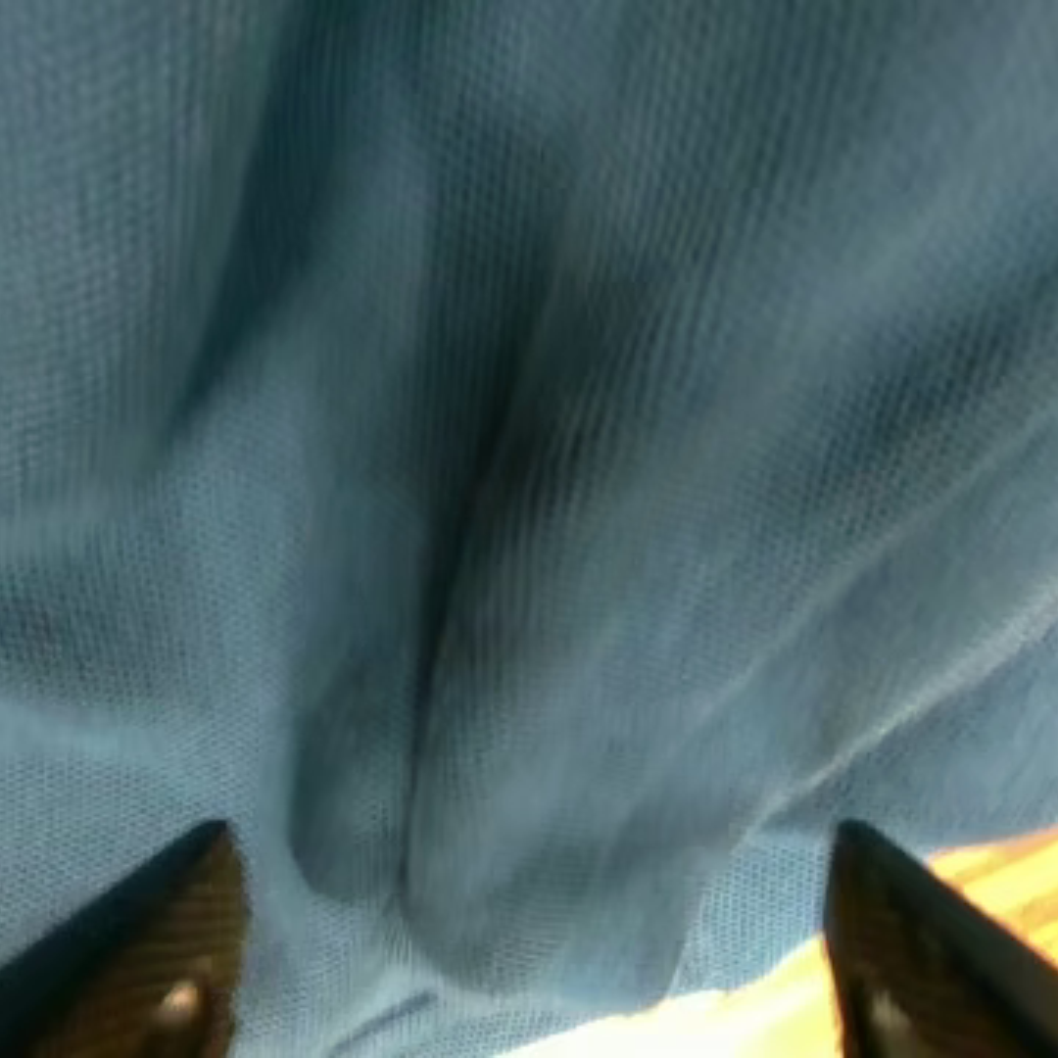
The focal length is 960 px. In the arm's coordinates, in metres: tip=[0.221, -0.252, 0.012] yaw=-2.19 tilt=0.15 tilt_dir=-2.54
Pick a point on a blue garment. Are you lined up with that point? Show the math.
Blue garment: pixel (418, 436)
Spot straight below the gripper: (523, 805)
Offset right in the picture ≈ -0.009 m
Offset up in the picture ≈ 0.039 m
Picture right, in the arm's axes = (cos(yaw), sin(yaw)) = (cos(-2.19), sin(-2.19)) = (-0.580, -0.814)
Picture up, in the arm's axes = (-sin(yaw), cos(yaw)) = (0.814, -0.580)
Move = offset right · picture right + offset up · picture up = -0.009 · (-0.580, -0.814) + 0.039 · (0.814, -0.580) = (0.037, -0.015) m
Target = tip + move = (0.221, -0.252) + (0.037, -0.015) = (0.258, -0.267) m
Length of the move = √(0.037² + (-0.015)²) = 0.040 m
Lined up (within 0.02 m)? 0.040 ≥ 0.02, so no
